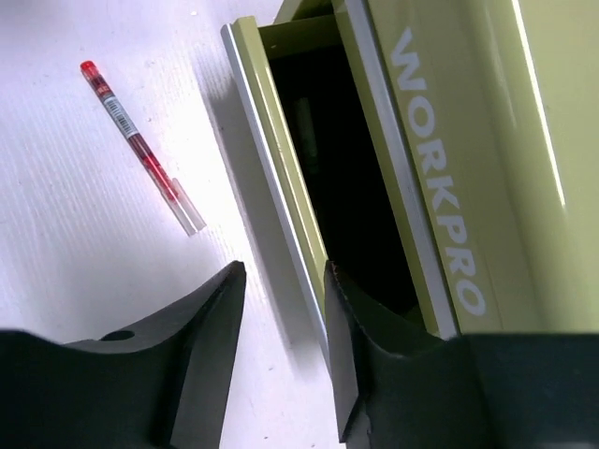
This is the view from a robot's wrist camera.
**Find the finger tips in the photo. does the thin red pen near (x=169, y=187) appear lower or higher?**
higher

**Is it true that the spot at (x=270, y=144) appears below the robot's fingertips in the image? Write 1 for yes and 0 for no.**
0

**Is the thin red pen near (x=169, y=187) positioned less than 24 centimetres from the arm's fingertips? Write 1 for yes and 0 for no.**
1

